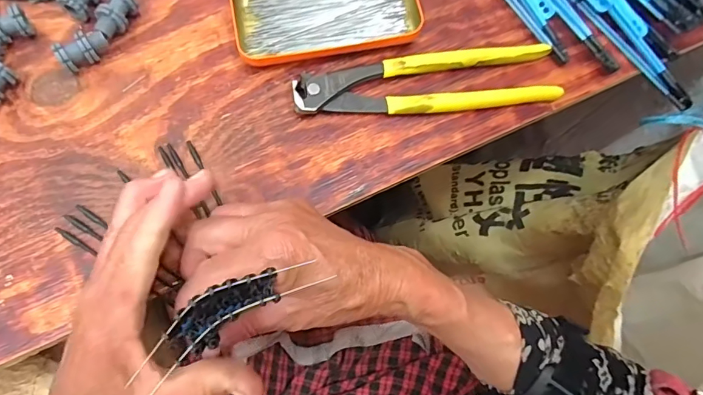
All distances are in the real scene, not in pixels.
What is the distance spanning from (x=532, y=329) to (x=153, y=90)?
1.049 feet

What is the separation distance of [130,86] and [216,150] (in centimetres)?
8.8

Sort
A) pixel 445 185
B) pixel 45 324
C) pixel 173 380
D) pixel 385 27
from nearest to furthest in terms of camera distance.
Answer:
1. pixel 173 380
2. pixel 45 324
3. pixel 385 27
4. pixel 445 185

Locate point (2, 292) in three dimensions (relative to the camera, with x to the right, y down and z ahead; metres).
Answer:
(-0.241, 0.066, 0.284)

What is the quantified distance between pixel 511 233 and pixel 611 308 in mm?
217

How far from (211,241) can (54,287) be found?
0.126 meters

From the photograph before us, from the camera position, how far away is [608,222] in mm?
489

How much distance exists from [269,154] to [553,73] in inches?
9.33

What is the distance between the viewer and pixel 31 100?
0.323m

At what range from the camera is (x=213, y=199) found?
318 millimetres

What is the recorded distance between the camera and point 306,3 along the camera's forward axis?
0.370 m

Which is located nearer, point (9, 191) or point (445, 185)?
point (9, 191)

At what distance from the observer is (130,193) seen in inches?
10.02

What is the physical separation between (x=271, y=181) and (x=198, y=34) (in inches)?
5.42

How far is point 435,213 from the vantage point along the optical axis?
0.871 metres

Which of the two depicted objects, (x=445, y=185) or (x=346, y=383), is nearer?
(x=346, y=383)

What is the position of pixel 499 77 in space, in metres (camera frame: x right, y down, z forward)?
(0.115, -0.095, 0.373)

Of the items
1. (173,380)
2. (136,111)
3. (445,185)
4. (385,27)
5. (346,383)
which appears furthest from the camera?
(445,185)

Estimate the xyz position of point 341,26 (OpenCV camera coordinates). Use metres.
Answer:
(-0.009, -0.136, 0.363)

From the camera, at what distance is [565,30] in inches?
15.13

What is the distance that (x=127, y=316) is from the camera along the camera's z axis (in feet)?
0.724

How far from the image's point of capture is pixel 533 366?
0.300 meters

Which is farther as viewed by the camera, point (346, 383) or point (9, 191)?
point (346, 383)
